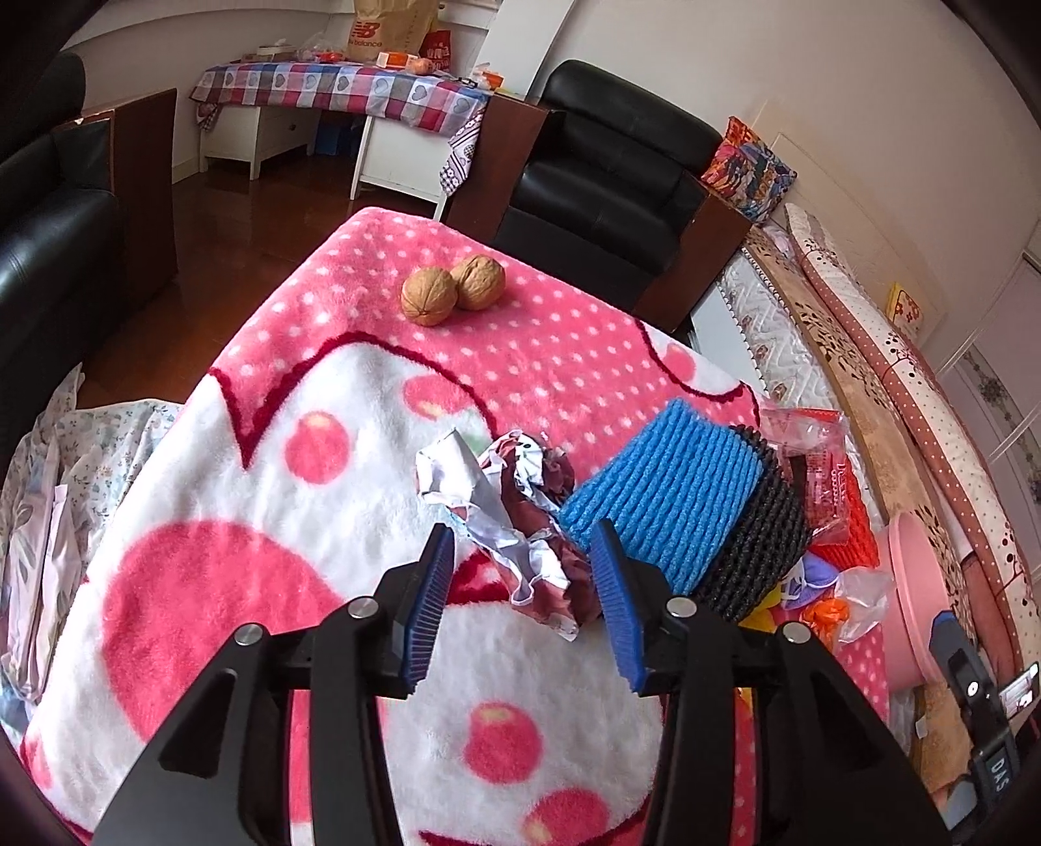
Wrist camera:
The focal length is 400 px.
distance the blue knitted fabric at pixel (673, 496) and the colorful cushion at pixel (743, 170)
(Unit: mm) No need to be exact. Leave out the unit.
1710
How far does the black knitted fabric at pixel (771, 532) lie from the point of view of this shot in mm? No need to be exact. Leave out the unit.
153
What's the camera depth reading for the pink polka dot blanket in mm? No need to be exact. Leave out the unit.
136
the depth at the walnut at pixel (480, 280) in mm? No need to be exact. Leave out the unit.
227
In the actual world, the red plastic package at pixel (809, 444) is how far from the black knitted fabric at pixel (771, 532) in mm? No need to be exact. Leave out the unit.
53
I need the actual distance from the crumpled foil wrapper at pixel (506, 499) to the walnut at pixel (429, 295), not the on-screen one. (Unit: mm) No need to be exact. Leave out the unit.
124
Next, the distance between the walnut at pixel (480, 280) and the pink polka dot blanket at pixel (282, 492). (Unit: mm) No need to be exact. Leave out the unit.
161
